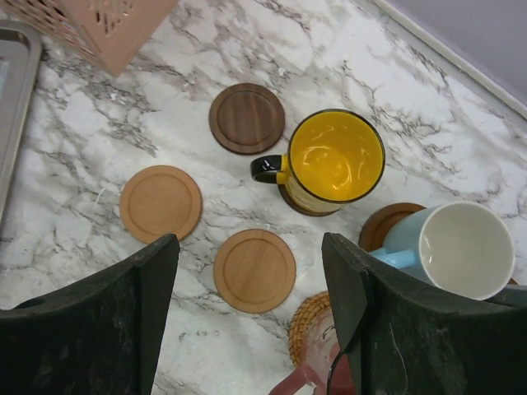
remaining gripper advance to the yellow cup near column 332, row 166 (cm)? 18.1 centimetres.
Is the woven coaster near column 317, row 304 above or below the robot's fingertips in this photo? Below.
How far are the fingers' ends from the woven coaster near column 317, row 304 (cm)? 23.3 centimetres.
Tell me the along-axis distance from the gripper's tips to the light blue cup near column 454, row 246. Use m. 0.084 metres.
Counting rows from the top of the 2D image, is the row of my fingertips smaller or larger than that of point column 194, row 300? Smaller.
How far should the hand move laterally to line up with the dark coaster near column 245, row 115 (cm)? Left: 1.2 centimetres.
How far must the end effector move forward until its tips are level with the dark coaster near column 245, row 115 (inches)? 9.4 inches.
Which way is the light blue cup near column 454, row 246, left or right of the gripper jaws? Right.
